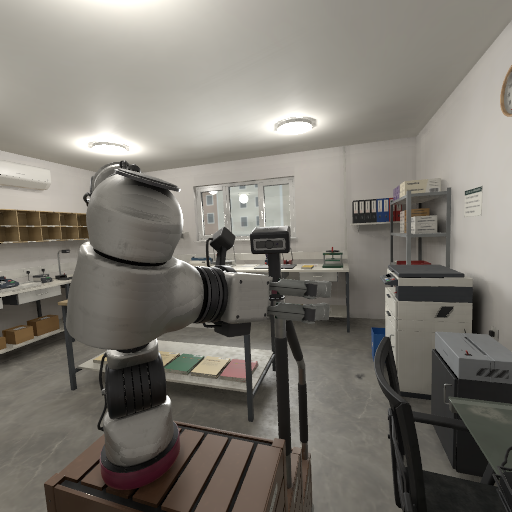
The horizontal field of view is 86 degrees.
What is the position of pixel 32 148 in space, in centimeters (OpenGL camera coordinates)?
(-288.2, 138.6, -350.7)

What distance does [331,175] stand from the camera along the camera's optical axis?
411.5 centimetres

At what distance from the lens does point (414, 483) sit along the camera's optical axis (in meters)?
0.644

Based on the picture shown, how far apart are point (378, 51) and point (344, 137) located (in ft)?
5.914

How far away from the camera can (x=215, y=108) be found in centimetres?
262.5

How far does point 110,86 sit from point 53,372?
2.883 metres

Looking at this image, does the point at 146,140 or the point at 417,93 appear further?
the point at 146,140

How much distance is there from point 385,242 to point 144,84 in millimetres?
3524

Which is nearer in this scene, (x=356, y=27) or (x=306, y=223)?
(x=356, y=27)

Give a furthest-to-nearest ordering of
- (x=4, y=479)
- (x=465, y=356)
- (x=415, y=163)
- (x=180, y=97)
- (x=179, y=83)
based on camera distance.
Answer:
(x=415, y=163)
(x=180, y=97)
(x=179, y=83)
(x=4, y=479)
(x=465, y=356)

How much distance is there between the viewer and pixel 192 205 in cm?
486.5

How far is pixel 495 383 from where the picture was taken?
1.429 meters

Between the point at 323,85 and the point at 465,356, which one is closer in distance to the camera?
the point at 465,356

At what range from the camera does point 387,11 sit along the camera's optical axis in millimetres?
1534

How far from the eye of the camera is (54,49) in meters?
1.714

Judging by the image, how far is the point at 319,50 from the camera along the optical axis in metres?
1.842

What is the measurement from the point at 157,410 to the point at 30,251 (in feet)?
14.355

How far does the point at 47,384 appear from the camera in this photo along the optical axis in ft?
8.765

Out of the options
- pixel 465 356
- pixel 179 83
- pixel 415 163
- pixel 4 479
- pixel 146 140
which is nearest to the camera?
pixel 465 356

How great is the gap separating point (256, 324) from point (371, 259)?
198.1 cm

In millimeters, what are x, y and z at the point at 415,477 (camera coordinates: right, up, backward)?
(373, -518, -636)

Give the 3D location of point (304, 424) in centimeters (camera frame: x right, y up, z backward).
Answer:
(20.8, -72.3, -116.7)

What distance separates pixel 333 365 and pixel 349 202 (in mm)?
2396
